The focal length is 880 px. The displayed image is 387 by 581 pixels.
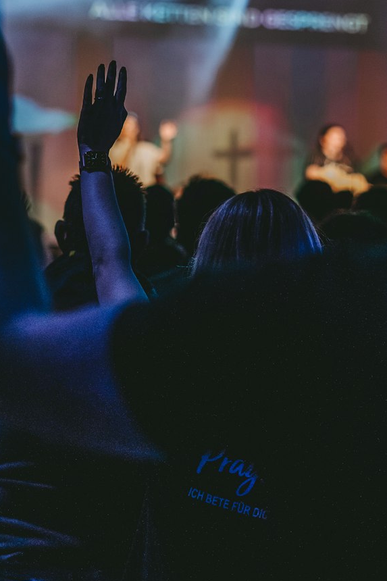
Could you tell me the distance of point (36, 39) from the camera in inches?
474

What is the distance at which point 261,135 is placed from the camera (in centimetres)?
1272

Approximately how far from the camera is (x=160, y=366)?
724 mm

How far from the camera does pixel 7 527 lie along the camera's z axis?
215cm

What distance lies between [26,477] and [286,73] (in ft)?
36.9

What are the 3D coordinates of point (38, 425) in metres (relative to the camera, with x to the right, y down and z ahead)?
(-0.13, 0.11, 0.74)

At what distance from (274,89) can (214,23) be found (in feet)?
4.19

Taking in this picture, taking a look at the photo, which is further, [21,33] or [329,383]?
[21,33]

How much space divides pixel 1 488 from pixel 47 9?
10.8m

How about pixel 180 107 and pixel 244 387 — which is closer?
pixel 244 387

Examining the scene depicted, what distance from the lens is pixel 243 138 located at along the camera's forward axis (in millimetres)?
12670

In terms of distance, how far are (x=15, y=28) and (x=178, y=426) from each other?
12112 mm

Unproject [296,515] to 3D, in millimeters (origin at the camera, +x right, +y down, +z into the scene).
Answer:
(93, 201, 815)

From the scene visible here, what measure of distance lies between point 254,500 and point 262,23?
12.1 metres

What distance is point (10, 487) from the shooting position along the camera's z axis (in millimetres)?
2135

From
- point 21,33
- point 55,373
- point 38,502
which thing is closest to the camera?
point 55,373

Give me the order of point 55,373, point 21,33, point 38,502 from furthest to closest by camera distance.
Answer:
point 21,33, point 38,502, point 55,373

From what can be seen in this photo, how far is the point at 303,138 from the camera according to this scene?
504 inches

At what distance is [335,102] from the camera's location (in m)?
12.8

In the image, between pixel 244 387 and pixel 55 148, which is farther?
pixel 55 148

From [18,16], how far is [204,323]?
475 inches

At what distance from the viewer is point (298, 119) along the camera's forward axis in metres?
12.8

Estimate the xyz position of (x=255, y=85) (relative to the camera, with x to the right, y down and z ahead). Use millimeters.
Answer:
(898, -2957, 12572)
